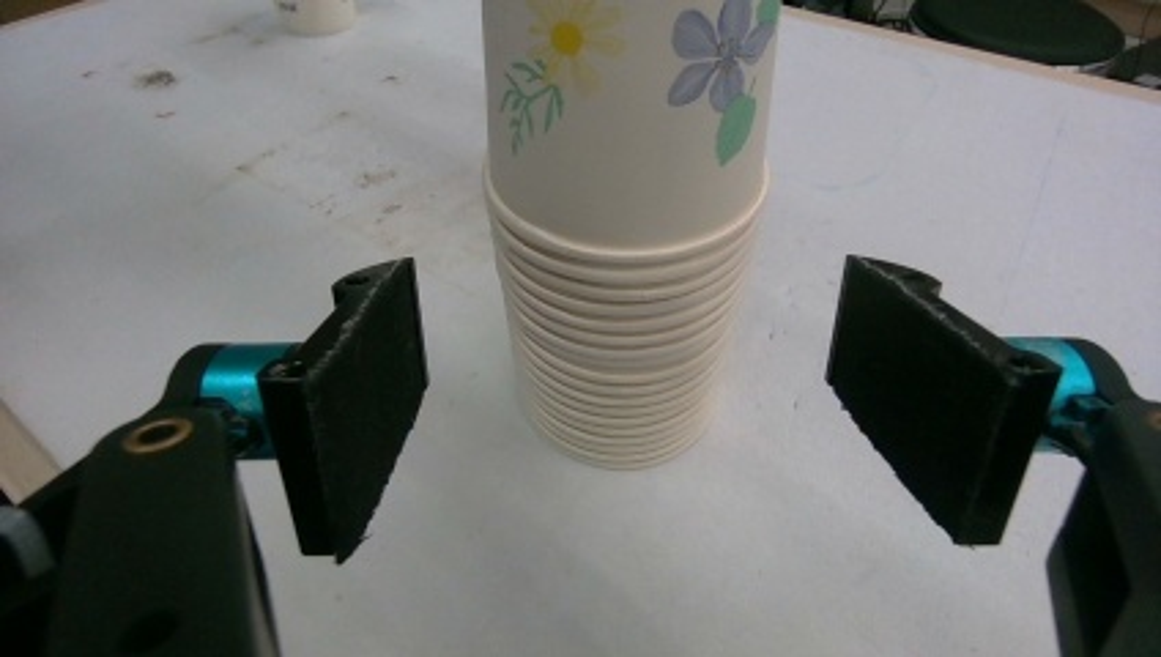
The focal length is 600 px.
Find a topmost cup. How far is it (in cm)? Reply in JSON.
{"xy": [625, 78], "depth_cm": 10.3}
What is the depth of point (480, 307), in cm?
24.7
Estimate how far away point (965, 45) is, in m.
0.898
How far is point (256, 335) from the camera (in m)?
0.239
